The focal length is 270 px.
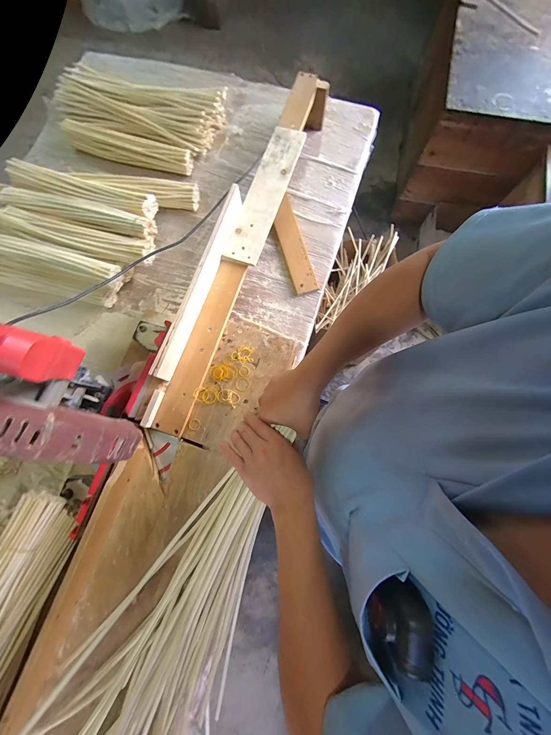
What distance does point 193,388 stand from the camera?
1.789 feet

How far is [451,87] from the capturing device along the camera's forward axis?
1030mm

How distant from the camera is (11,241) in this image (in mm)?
655

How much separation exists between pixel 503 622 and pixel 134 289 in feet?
2.797

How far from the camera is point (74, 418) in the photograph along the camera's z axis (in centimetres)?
28.0

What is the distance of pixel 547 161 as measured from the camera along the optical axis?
107.4 centimetres

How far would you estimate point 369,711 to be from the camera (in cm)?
23.4

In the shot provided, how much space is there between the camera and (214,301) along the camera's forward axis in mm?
584

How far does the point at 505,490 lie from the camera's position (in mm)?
172

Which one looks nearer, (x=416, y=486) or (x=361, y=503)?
(x=416, y=486)

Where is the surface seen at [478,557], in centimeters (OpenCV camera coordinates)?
(12.3, 11.5, 16.6)

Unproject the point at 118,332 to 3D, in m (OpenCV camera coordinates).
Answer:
(-0.412, -0.093, 0.723)

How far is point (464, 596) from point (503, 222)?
311mm

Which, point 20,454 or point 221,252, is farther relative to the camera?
point 221,252

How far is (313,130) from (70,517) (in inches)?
44.82

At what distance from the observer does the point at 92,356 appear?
0.707 metres

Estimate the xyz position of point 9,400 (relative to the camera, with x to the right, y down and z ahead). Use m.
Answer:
(-0.243, 0.030, 0.251)

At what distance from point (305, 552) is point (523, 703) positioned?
21.3 centimetres

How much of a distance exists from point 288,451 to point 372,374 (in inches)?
6.75

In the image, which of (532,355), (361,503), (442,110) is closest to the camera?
(532,355)

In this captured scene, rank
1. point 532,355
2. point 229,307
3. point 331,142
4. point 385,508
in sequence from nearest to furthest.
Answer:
point 532,355
point 385,508
point 229,307
point 331,142

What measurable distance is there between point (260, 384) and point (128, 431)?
264 millimetres

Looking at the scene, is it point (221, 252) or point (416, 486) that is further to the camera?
point (221, 252)
